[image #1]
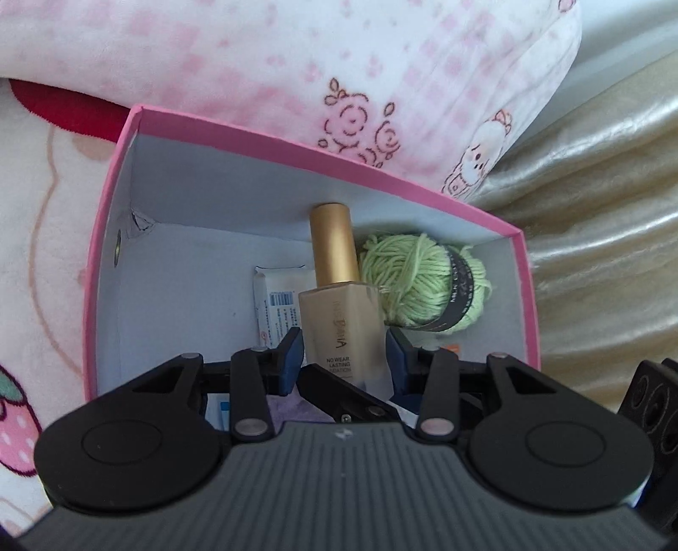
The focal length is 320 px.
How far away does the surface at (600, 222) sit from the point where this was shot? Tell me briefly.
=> It's roughly 14.8 in from the lens.
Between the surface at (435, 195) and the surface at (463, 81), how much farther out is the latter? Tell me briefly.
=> Roughly 2.2 in farther from the camera.
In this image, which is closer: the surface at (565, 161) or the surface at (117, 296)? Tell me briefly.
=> Pretty sure it's the surface at (117, 296).
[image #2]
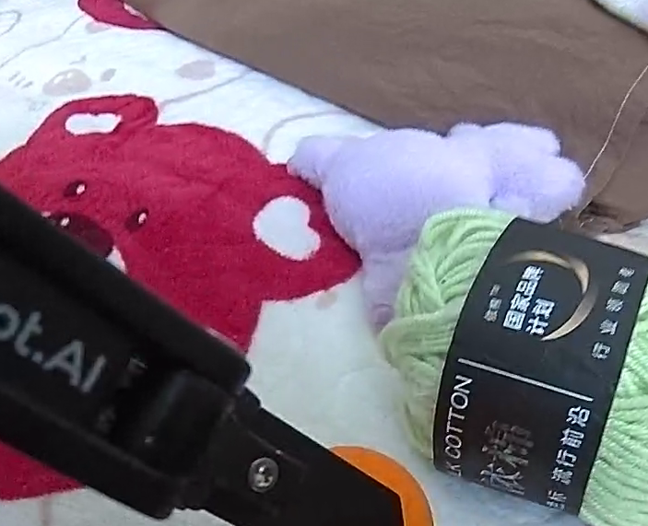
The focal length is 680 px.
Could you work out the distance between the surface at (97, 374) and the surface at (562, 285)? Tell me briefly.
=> 5.0 in
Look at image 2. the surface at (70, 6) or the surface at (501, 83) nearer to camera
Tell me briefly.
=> It's the surface at (501, 83).
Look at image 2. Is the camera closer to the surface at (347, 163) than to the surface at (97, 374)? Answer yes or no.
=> no
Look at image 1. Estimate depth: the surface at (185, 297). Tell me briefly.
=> Roughly 6.9 in from the viewpoint.
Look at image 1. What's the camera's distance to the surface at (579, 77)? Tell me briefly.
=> Close to 17.7 in.
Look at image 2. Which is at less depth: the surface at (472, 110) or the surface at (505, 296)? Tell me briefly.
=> I'd say the surface at (505, 296).
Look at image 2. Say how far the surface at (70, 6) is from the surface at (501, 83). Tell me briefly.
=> That's roughly 17.4 in.
